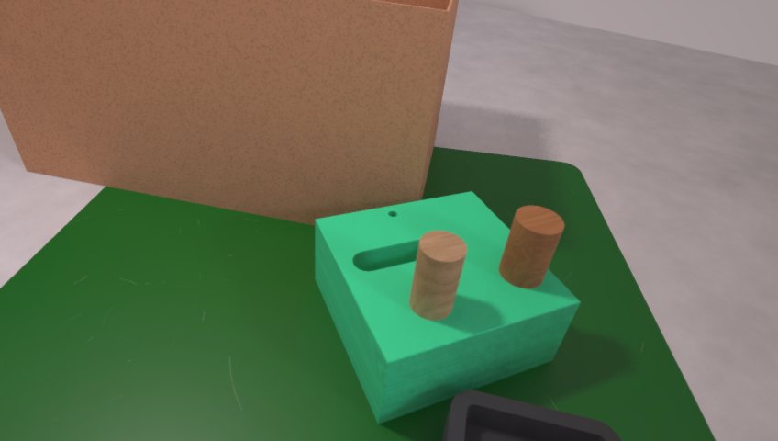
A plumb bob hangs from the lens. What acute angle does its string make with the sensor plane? 37 degrees.
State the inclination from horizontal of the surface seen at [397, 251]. 90 degrees.
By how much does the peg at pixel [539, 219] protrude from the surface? 0.04 m.
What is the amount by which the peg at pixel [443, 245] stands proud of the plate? 0.04 m.
